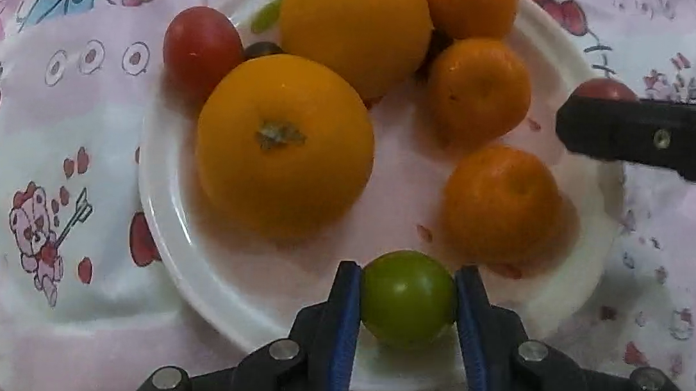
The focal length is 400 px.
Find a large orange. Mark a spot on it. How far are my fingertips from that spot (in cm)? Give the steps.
Where the fingertips would meet: at (405, 279), depth ~ 13.1 cm
Large orange: at (284, 131), depth ~ 10.7 cm
Forward = object depth - fingertip depth = 10.7 - 13.1 = -2.4 cm
Right of the fingertips ~ -3.4 cm
Down from the fingertips ~ -4.7 cm
Total distance = sqrt(forward**2 + right**2 + down**2) = sqrt((-2.4)**2 + (-3.4)**2 + (-4.7)**2) = 6.3 cm
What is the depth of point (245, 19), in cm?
15.7
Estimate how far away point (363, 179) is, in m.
0.131
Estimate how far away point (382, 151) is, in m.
0.166
